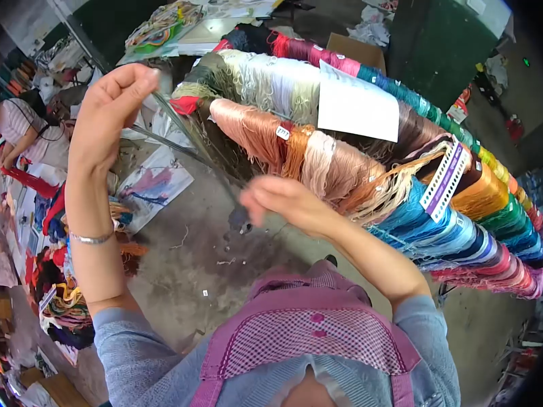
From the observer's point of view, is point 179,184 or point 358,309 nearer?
point 358,309

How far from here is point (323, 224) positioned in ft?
0.928

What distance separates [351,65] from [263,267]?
119.1cm

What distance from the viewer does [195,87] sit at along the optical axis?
463mm

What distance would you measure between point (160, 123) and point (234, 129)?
1.510m

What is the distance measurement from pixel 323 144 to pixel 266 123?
0.137 m

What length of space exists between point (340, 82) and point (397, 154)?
0.265 m

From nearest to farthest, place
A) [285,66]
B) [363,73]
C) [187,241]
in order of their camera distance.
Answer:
[285,66]
[363,73]
[187,241]

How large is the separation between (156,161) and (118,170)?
513 mm

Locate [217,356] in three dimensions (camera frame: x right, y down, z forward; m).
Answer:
(-0.059, 0.183, 0.197)

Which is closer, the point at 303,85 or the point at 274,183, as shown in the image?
the point at 274,183

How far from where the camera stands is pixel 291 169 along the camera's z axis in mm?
558

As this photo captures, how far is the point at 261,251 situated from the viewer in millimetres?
1341

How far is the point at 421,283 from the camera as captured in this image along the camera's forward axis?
0.897 feet

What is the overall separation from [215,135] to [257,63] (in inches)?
9.69

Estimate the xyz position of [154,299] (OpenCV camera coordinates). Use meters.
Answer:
(-0.826, 0.695, 1.227)

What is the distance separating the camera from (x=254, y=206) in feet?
1.002

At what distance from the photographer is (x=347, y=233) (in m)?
0.284

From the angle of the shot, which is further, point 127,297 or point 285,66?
point 285,66

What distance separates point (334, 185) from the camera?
517mm

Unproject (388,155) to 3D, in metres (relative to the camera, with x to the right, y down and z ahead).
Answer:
(0.354, -0.143, 0.553)

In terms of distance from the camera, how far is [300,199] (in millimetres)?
286

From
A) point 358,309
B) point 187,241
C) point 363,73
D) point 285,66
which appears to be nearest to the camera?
point 358,309
